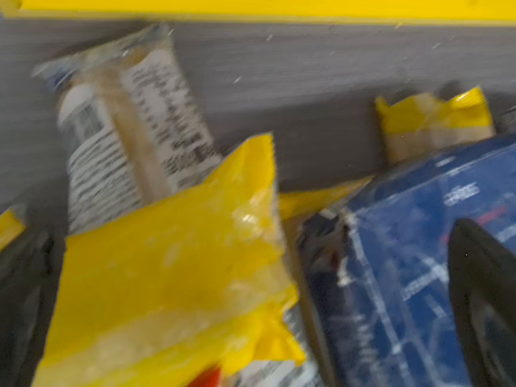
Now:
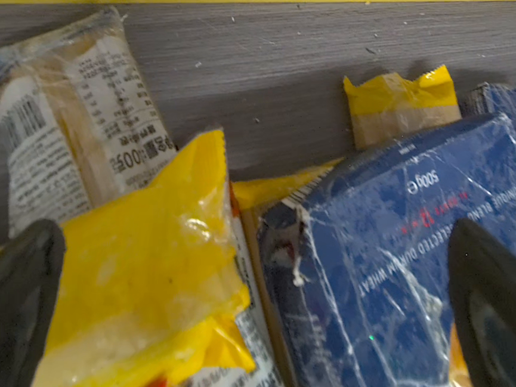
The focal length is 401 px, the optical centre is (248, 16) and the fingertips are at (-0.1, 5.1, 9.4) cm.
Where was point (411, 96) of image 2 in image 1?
[444, 116]
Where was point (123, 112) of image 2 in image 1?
[173, 119]
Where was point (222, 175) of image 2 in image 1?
[270, 176]
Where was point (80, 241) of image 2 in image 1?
[142, 230]
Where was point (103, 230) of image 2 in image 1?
[163, 221]
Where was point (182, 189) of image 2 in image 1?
[234, 187]
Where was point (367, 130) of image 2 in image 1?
[401, 148]
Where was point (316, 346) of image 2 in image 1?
[362, 346]
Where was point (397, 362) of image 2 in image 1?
[442, 366]
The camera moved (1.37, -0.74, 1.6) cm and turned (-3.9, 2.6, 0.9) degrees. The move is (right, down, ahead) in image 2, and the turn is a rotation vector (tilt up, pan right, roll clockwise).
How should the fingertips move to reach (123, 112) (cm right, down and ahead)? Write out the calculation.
Same point in image 1: (173, 119)
Lens distortion: small
With the camera's turn undone = (173, 119) rotated by (3.9, -2.6, -0.9) degrees = (157, 92)
Parallax in x = 157 - 123 = 34 px
Pixels from centre = 157 - 248 = -91 px
Depth = (focal length × move right - pixels from centre × move ahead) / parallax = (401 × 1.37 - (-91) × 1.6) / 34 = (549.37 - (-145.6)) / 34 = 694.97 / 34 = 20.4 cm
Right of the camera ≈ -6.4 cm
Down from the camera ≈ 4.6 cm
Offset = (right, down, depth) - fingertips = (-6.4, 4.6, 20.4) - (-0.1, 5.1, 9.4) = (-6.3, -0.5, 11.0) cm
Between the fingers? no
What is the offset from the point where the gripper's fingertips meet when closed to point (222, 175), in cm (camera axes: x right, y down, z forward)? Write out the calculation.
Same point in image 1: (270, 176)
Lens distortion: small
With the camera's turn undone = (270, 176) rotated by (3.9, -2.6, -0.9) degrees = (254, 145)
Parallax in x = 254 - 222 = 32 px
Pixels from centre = 254 - 248 = 6 px
Depth = (focal length × move right - pixels from centre × move ahead) / parallax = (401 × 1.37 - 6 × 1.6) / 32 = (549.37 - 9.6) / 32 = 539.77 / 32 = 16.9 cm
Right of the camera ≈ -1.1 cm
Down from the camera ≈ 6.2 cm
Offset = (right, down, depth) - fingertips = (-1.1, 6.2, 16.9) - (-0.1, 5.1, 9.4) = (-1.0, 1.1, 7.5) cm
Between the fingers? no
